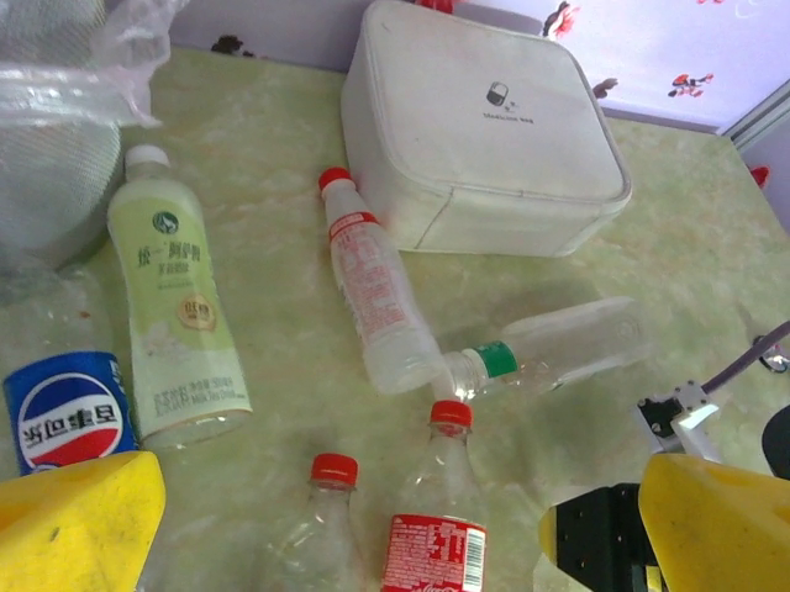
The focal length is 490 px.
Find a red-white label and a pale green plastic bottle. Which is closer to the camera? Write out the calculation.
Red-white label: pixel (377, 302), depth ≈ 35.6 cm
Pale green plastic bottle: pixel (173, 332), depth ≈ 28.9 cm
Comparison: 28.9 < 35.6
Closer: pale green plastic bottle
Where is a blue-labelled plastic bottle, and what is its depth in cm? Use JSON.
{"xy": [68, 413], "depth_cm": 25.4}
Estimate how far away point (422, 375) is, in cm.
35.0
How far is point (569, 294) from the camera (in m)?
0.50
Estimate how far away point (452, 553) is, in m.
0.28
